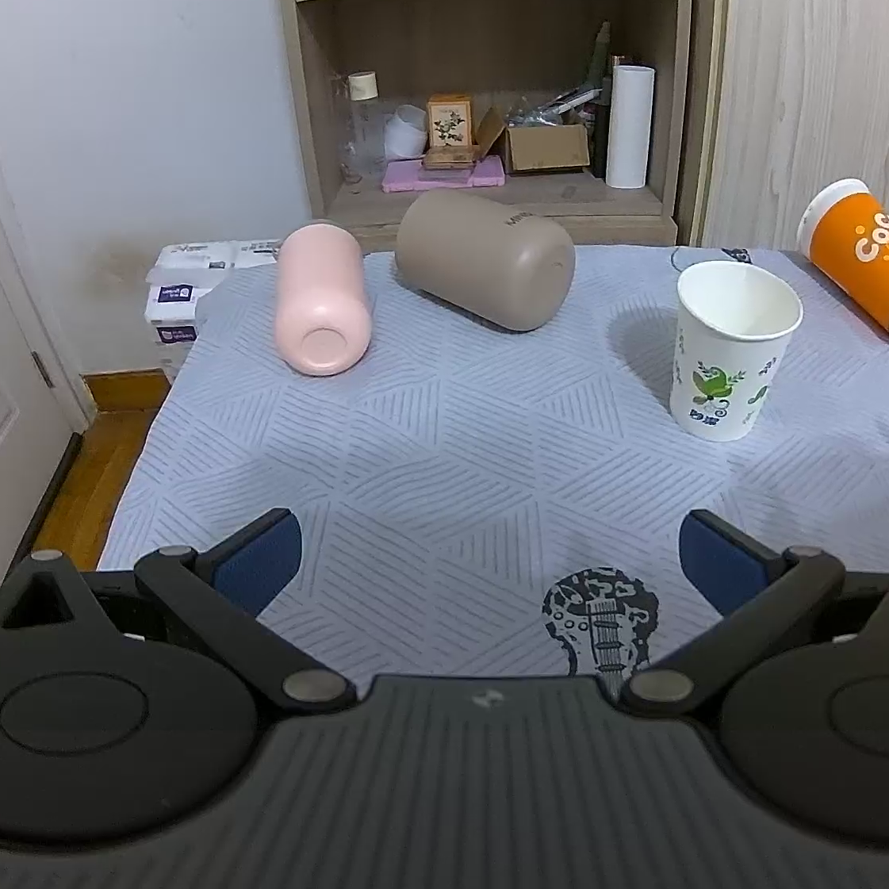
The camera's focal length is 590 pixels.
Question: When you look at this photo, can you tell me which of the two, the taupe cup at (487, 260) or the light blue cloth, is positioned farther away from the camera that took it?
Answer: The taupe cup.

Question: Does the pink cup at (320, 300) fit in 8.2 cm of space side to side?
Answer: Yes.

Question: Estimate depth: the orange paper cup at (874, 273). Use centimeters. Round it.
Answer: 38 cm.

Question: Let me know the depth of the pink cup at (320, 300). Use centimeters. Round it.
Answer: 33 cm.

